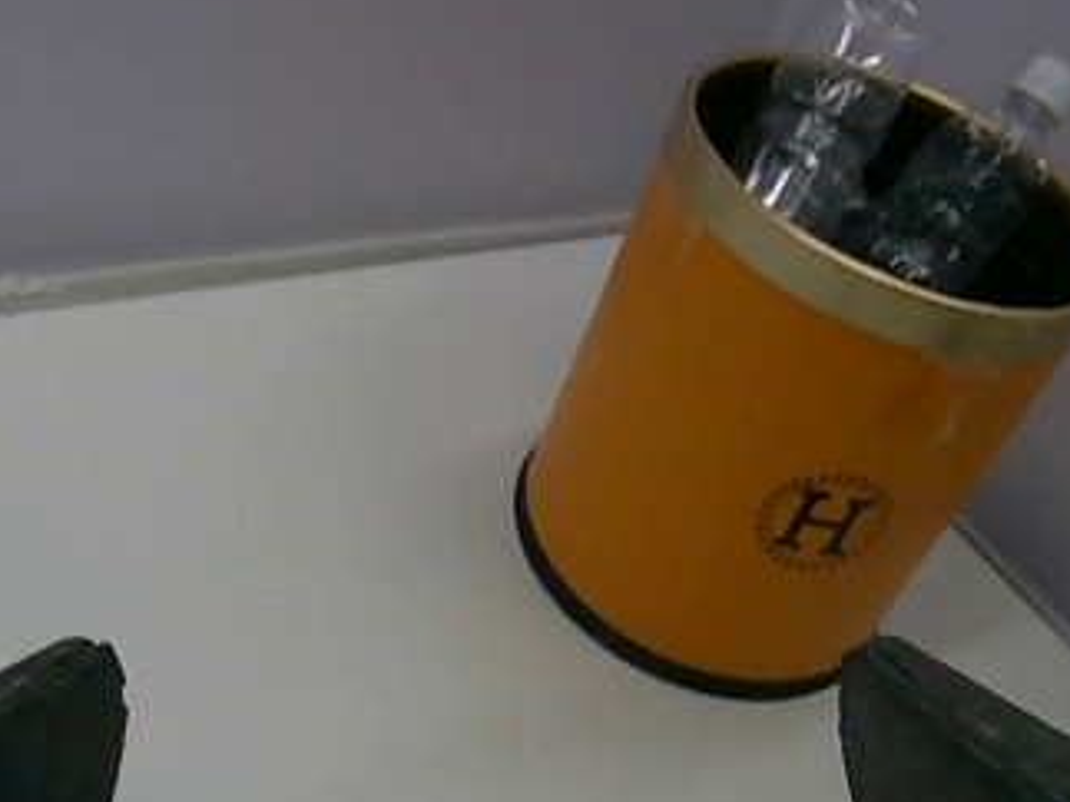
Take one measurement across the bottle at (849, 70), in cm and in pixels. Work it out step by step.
Real size ≈ 6.1 cm
Edge pixels: (793, 45), (902, 94)
Apparent size = √((902 - 793)² + (94 - 45)²) = 120 px
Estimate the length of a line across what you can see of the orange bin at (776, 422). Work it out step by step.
Real size ≈ 20.3 cm
Edge pixels: (596, 313), (976, 479)
Apparent size = √((976 - 596)² + (479 - 313)²) = 415 px
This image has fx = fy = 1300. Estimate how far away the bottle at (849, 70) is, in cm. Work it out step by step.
Distance = focal length · real size / apparent size = 1300 · 6.1 / 120 = 66.1 cm
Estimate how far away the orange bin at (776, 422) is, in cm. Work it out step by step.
Distance = focal length · real size / apparent size = 1300 · 20.3 / 415 = 63.6 cm
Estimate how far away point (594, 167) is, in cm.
99.7
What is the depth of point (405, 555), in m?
0.707
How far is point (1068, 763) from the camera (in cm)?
10.3
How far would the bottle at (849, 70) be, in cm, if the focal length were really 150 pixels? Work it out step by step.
Distance = focal length · real size / apparent size = 150 · 6.1 / 120 = 7.6 cm
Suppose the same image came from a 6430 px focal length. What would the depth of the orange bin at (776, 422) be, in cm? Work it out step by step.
Distance = focal length · real size / apparent size = 6430 · 20.3 / 415 = 314.5 cm
